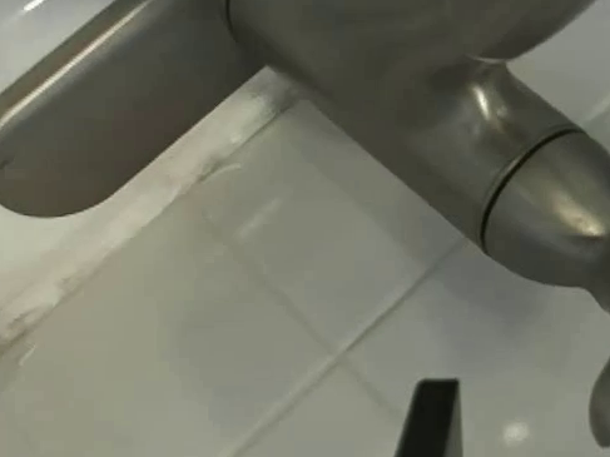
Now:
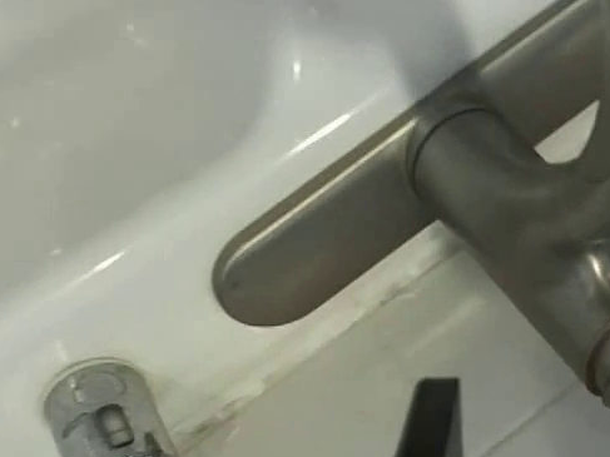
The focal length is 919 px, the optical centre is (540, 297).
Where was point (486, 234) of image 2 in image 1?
[336, 75]
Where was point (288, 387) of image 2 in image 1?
[93, 292]
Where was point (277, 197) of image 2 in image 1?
[47, 44]
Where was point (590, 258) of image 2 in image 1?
[475, 90]
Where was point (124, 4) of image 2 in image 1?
out of view
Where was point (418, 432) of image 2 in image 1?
on the gripper
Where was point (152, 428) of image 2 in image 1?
out of view
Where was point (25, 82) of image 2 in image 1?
out of view
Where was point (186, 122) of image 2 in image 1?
out of view
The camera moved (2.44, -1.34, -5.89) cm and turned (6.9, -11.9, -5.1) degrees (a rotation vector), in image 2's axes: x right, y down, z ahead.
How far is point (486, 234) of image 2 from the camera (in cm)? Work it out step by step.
Match in image 1: (336, 75)
Lens distortion: small
Without the rotation = (336, 75) rotated by (-6.9, 11.9, 5.1) degrees = (547, 185)
Disparity in x = 547 - 486 = 61 px
Pixels from centre = 547 - 540 = 7 px
Depth = (focal length · move right - pixels from centre · move ahead) / disparity = (919 · 2.44 - 7 · (-5.89)) / 61 = (2242.36 - (-41.23)) / 61 = 2283.59 / 61 = 37.4 cm
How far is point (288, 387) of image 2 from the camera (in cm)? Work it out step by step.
Match in image 1: (93, 292)
Lens distortion: small
Without the rotation = (93, 292) rotated by (-6.9, 11.9, 5.1) degrees = (306, 371)
Disparity in x = 306 - 288 = 18 px
Pixels from centre = 306 - 540 = -234 px
Depth = (focal length · move right - pixels from centre · move ahead) / disparity = (919 · 2.44 - (-234) · (-5.89)) / 18 = (2242.36 - 1378.26) / 18 = 864.1 / 18 = 48.0 cm
